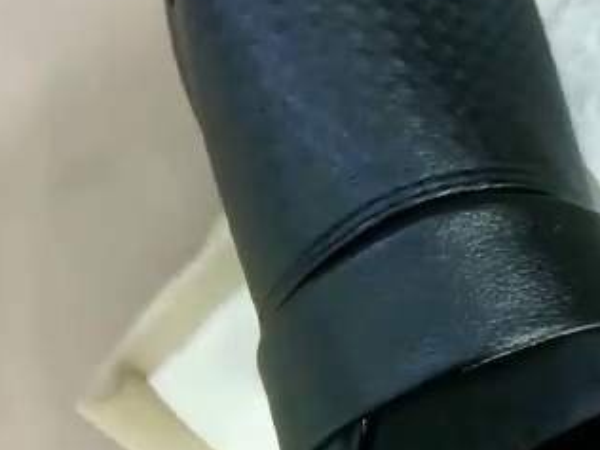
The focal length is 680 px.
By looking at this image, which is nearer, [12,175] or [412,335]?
[412,335]

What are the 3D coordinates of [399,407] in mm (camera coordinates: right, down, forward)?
(14, 25, 92)

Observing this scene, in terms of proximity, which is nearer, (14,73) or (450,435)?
(450,435)

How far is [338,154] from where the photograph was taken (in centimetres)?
10.7

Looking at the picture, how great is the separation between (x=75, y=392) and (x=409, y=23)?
1.269 ft

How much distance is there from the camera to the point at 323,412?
99 millimetres

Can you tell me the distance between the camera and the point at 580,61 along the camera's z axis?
0.916 feet

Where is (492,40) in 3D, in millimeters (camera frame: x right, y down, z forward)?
(33, -33, 114)

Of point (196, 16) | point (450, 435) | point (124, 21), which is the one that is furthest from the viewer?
point (124, 21)

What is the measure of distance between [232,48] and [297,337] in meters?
0.053

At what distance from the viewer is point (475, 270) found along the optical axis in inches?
3.77

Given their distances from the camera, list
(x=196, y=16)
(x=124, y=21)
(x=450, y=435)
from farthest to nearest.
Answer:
(x=124, y=21)
(x=196, y=16)
(x=450, y=435)

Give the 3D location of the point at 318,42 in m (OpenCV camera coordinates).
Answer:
(0.003, -0.030, 0.112)

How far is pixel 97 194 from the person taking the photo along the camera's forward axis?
396mm

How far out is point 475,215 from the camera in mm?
100

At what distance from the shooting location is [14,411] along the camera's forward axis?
435 mm

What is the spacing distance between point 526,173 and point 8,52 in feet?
1.170

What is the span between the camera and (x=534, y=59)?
11.9 cm

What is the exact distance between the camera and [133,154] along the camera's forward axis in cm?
39.0

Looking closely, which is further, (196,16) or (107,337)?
(107,337)

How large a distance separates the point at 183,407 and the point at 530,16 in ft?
1.135

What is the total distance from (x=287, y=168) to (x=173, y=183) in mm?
289
